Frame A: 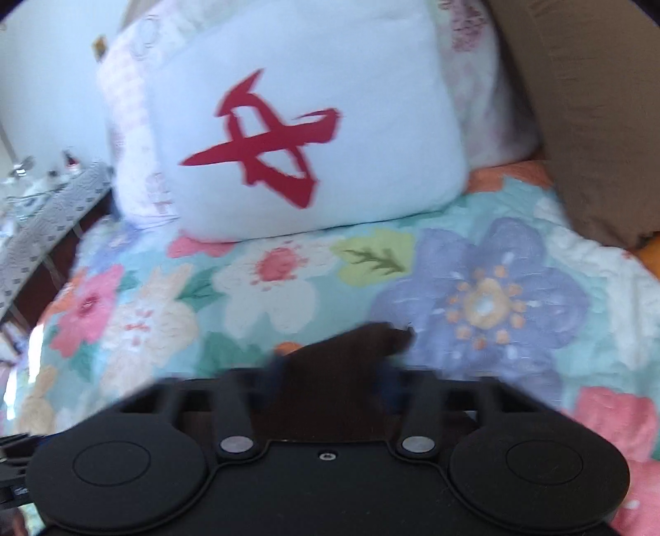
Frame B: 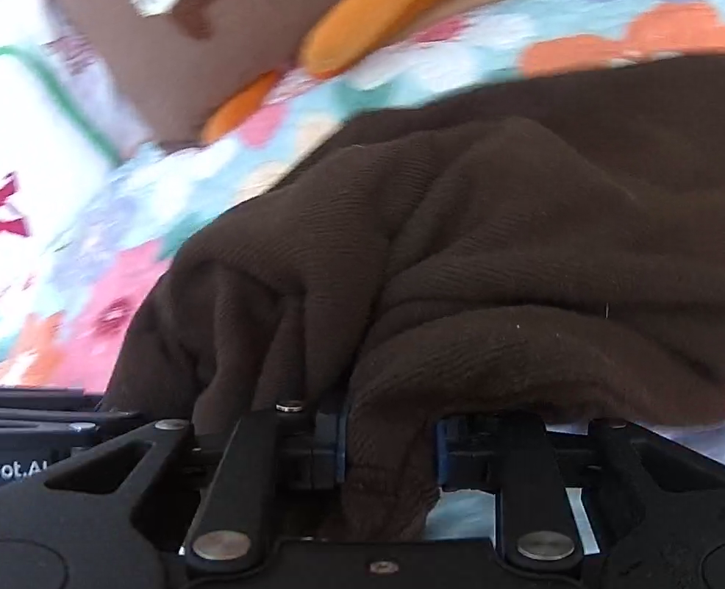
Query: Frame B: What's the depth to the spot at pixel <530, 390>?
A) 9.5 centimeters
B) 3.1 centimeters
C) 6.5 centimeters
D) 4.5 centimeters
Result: A) 9.5 centimeters
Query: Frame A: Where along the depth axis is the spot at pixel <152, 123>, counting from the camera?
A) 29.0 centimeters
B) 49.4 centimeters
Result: A) 29.0 centimeters
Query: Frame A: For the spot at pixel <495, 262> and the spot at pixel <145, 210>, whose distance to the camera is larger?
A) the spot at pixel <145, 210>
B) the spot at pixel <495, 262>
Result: A) the spot at pixel <145, 210>
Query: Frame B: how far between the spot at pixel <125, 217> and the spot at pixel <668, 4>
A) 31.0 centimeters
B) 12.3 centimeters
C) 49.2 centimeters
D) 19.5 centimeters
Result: C) 49.2 centimeters
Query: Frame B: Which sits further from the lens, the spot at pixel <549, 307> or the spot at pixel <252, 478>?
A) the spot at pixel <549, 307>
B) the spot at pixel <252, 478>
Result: A) the spot at pixel <549, 307>
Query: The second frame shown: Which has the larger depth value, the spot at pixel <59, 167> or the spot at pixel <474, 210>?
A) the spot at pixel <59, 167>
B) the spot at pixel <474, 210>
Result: A) the spot at pixel <59, 167>
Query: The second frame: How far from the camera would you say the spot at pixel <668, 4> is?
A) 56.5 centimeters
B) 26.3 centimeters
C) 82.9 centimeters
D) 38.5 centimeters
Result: B) 26.3 centimeters
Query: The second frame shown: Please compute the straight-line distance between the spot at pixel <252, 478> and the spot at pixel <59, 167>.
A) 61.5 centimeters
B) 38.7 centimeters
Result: A) 61.5 centimeters
